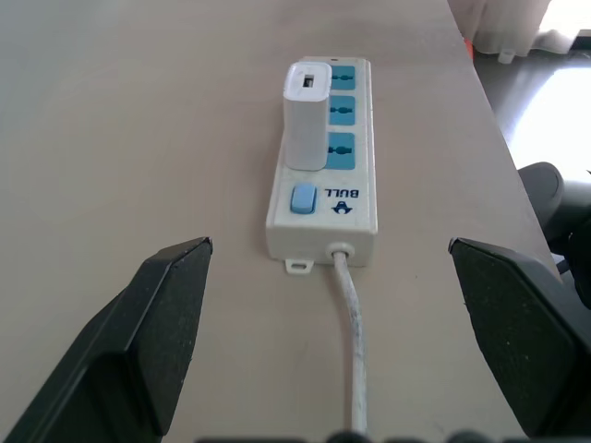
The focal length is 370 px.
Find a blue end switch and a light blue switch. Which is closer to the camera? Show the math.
Blue end switch: at (343, 74), depth ≈ 25.3 cm
Light blue switch: at (305, 191), depth ≈ 18.8 cm
Compare the depths: 18.8 < 25.3
Answer: light blue switch
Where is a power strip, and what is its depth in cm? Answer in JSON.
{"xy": [323, 211], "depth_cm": 18.5}
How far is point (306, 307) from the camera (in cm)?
19.1
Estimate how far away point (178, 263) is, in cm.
7.8
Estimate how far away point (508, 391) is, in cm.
7.6
